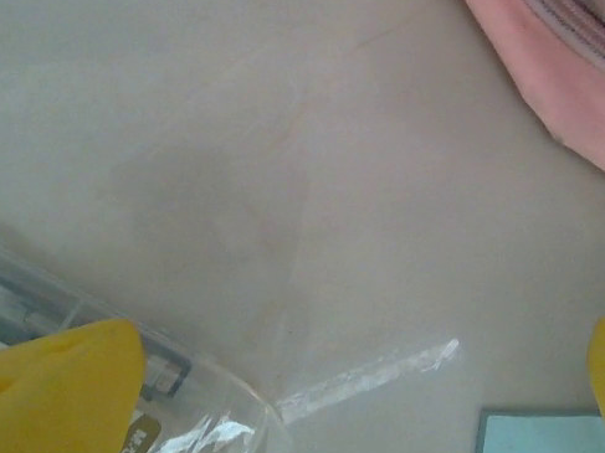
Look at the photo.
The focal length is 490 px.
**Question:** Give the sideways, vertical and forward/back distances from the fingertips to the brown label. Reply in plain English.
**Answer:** From the current fingertip position, the brown label is reached by moving 6.3 centimeters left, 5.8 centimeters down and 1.9 centimeters forward.

